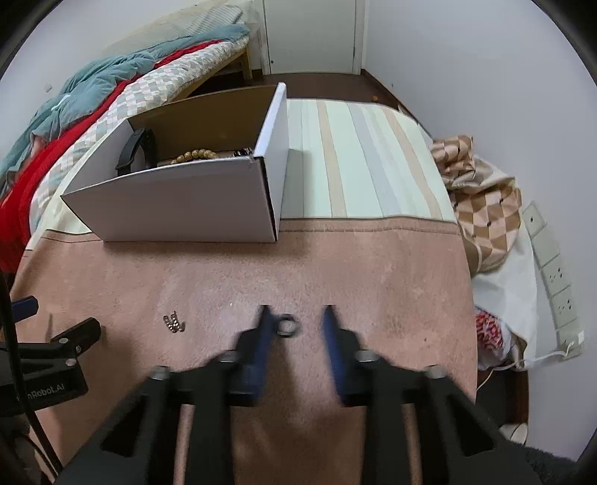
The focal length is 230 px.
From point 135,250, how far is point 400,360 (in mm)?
210

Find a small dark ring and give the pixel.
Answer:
[287,327]

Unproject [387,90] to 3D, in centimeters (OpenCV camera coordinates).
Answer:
(64.7, -116.7, 124.6)

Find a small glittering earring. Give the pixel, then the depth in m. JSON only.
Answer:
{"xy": [174, 323], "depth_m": 0.127}

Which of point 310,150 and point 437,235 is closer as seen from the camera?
point 437,235

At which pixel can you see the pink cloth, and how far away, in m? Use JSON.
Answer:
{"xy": [373, 276], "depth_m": 0.140}

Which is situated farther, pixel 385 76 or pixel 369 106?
pixel 385 76

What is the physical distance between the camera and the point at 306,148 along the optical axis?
0.212 meters

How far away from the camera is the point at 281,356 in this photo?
11.8 cm

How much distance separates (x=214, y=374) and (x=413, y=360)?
0.354 feet

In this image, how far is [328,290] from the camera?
0.451 feet

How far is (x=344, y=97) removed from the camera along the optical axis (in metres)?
1.283

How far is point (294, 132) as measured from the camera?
230mm

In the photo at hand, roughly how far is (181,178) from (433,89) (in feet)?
3.994

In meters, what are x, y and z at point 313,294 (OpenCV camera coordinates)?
(0.010, 0.025, 0.136)

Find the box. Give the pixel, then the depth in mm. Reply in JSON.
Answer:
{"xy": [179, 202], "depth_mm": 121}

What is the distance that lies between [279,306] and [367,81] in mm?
2148

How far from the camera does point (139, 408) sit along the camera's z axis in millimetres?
49

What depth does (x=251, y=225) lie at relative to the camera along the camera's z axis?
13.9cm

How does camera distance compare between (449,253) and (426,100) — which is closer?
(449,253)

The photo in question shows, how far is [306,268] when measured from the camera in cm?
14.5

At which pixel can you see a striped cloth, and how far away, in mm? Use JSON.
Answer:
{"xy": [358, 157], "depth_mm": 203}
